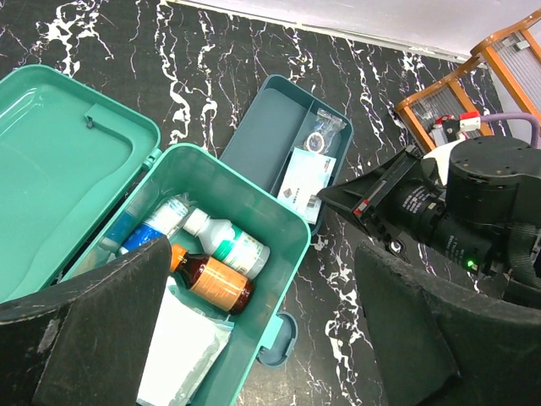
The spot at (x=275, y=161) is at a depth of 0.47 m.
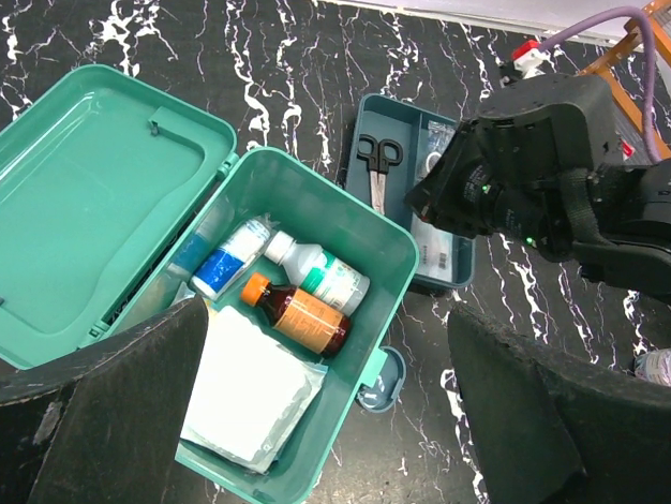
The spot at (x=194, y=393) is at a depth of 0.30 m.
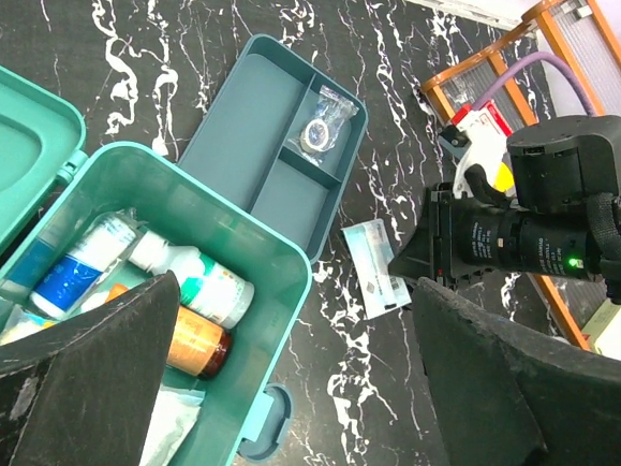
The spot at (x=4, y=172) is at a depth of 0.24 m.
